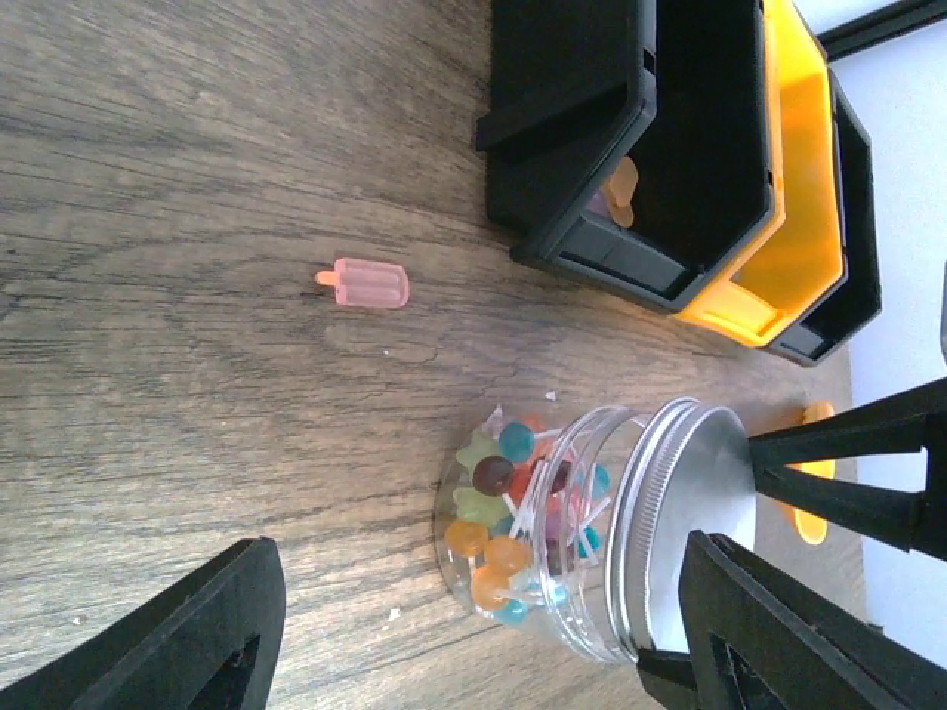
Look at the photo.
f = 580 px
How far must the arm move sideways so the gripper is aligned with the pink ice-lolly-shaped sweet? Use a full sentence.
Answer: To be in line with the pink ice-lolly-shaped sweet, the fingertips should slide 0.036 meters left.
Up or down in the image to point at the pink ice-lolly-shaped sweet? Use a full sentence.
Answer: For the jaws to point directly at the pink ice-lolly-shaped sweet, the camera frame direction is up.
How far forward until the jaws are level with the pink ice-lolly-shaped sweet? Use a full sentence.
Answer: In the gripper's forward direction, the gap from the tips to the pink ice-lolly-shaped sweet measures 0.114 meters.
